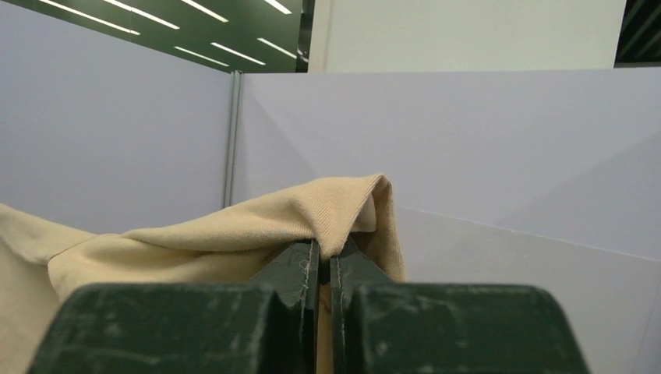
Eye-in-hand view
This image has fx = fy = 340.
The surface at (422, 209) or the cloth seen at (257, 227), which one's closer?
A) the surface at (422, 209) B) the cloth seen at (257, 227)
B

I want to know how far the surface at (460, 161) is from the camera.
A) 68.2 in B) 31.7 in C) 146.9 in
B

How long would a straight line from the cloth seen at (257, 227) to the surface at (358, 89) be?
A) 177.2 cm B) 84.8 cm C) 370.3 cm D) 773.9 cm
B

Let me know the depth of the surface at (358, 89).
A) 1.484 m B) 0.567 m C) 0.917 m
C

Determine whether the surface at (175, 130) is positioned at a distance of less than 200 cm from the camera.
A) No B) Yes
B

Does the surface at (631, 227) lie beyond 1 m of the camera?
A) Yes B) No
B

